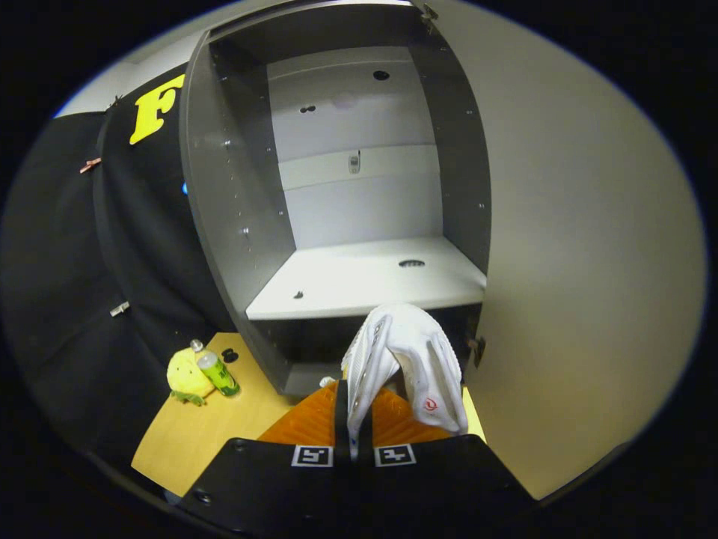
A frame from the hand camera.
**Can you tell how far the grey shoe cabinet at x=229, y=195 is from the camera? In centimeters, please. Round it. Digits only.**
30

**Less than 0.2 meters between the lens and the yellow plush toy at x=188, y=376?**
No.

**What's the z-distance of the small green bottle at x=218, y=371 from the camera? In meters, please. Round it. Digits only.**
0.39

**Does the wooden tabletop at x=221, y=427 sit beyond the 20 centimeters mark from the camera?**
Yes.

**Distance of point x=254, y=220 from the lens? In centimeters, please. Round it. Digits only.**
38

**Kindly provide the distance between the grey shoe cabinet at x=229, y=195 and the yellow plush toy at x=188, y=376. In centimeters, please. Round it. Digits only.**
44

